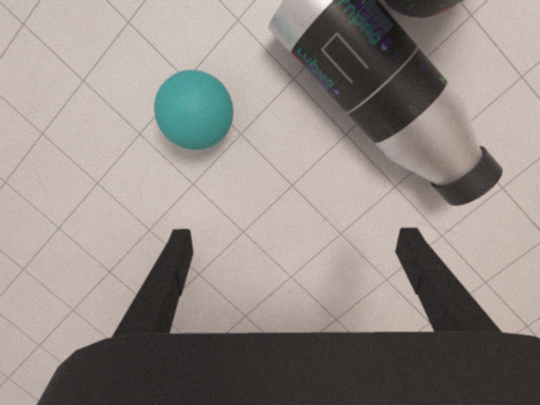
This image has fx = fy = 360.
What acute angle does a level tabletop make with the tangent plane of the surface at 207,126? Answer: 38°.
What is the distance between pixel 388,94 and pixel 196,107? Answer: 9 cm.
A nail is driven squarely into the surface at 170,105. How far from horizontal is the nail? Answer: 69°.
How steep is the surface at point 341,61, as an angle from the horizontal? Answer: 27°.
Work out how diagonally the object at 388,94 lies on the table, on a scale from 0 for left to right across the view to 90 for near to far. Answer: 45°.
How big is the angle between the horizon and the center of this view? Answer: 74°.
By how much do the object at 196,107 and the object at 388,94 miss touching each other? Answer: 3 cm.
